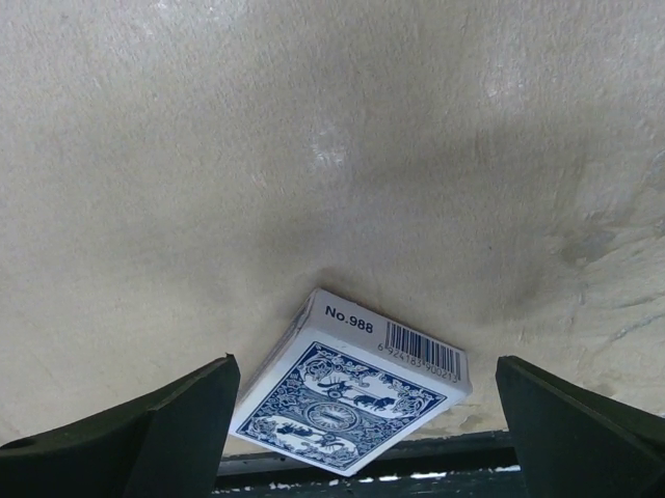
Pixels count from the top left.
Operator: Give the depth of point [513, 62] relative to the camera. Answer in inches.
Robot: ~4.0 inches
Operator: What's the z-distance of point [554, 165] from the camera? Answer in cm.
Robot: ~11.7 centimetres
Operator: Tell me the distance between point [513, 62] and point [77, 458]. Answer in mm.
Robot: ~114 millimetres
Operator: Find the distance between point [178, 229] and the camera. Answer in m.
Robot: ~0.154 metres
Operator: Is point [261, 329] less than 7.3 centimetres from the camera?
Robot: no
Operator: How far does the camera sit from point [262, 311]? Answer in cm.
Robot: ~17.4 centimetres
